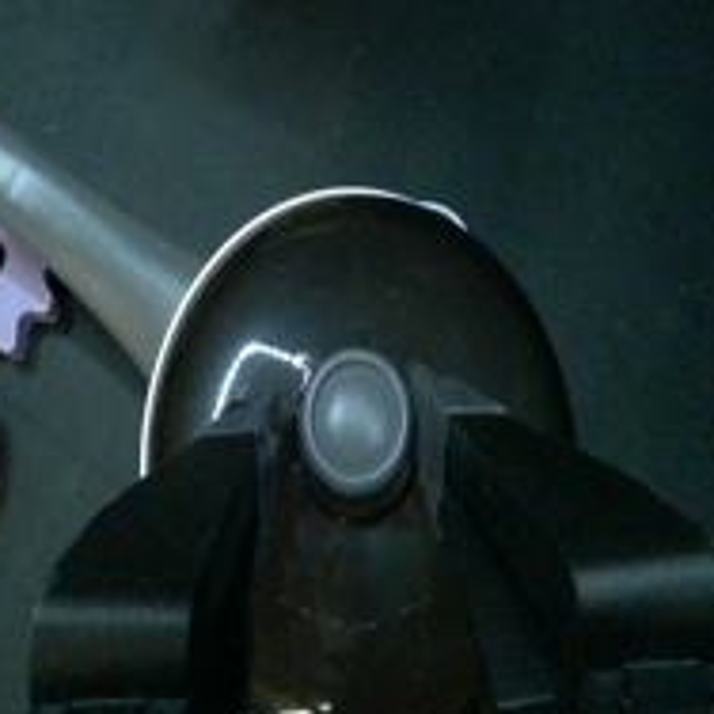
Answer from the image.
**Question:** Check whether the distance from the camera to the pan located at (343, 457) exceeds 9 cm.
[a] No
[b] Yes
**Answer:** b

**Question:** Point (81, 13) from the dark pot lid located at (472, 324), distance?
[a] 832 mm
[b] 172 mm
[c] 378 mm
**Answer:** b

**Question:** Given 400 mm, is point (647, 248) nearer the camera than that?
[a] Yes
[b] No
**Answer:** a

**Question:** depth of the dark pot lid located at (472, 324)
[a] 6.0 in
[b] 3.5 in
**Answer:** a

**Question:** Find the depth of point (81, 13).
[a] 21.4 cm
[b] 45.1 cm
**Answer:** a

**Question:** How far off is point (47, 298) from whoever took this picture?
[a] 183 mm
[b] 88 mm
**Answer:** a

